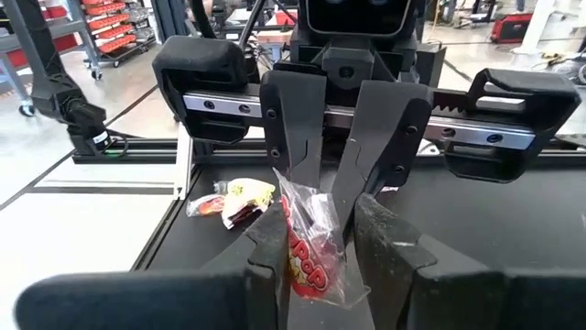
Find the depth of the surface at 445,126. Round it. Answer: Estimated at 0.14 metres.
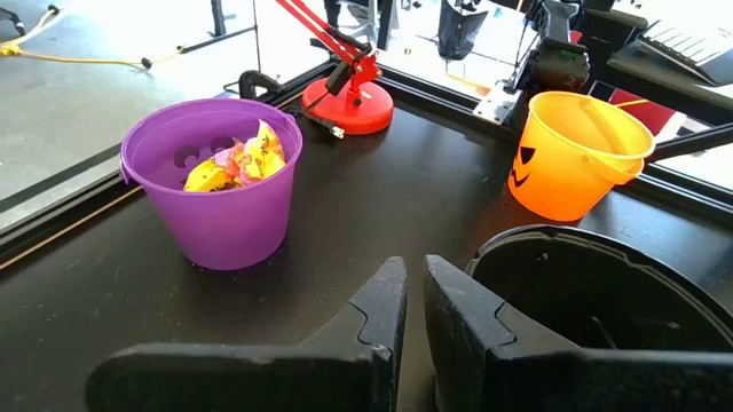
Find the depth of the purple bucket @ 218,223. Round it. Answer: Estimated at 0.30 metres.
